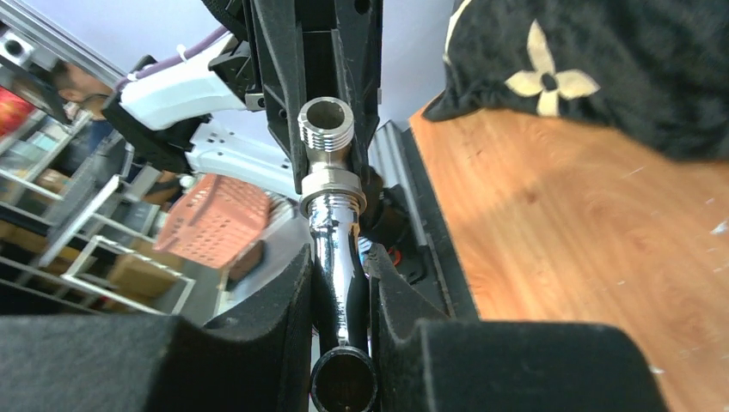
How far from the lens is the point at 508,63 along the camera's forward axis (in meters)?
0.502

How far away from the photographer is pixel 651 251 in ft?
1.092

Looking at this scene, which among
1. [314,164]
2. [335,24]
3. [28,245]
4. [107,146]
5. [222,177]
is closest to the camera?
[314,164]

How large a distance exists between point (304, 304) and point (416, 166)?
578 millimetres

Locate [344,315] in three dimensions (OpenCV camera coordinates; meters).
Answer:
(-0.005, 0.034, 0.111)

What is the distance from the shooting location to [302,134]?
5.43 inches

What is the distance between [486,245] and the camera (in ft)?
1.513

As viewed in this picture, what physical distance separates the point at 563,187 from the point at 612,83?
12.0 centimetres

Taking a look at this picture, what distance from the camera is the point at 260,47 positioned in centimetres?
18.5

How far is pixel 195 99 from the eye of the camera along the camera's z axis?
0.373 metres

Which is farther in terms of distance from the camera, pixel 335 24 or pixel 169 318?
pixel 335 24

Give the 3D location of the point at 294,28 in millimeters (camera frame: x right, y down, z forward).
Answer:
(-29, -76, 160)

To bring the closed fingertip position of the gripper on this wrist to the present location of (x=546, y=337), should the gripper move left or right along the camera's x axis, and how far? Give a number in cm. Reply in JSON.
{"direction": "right", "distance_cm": 2.2}

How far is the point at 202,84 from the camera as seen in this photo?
13.61 inches

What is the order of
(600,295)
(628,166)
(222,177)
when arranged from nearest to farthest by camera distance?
1. (600,295)
2. (628,166)
3. (222,177)

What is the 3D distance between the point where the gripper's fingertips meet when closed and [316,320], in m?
0.040

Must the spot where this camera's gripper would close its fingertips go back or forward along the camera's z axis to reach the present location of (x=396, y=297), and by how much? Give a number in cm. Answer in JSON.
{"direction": "back", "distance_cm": 5.9}

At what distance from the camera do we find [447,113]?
0.642 metres

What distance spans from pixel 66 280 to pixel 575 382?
4.408m

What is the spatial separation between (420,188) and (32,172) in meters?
4.071

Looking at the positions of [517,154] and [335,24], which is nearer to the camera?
[335,24]

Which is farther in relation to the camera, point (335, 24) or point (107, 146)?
point (107, 146)

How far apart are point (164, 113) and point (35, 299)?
13.844ft

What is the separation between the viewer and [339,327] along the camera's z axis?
0.355 feet

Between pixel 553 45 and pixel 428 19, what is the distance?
31.7 centimetres

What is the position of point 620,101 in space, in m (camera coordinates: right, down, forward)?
(0.266, -0.105, 0.375)

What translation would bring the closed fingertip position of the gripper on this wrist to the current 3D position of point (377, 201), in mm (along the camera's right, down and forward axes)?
(29, -23, 359)
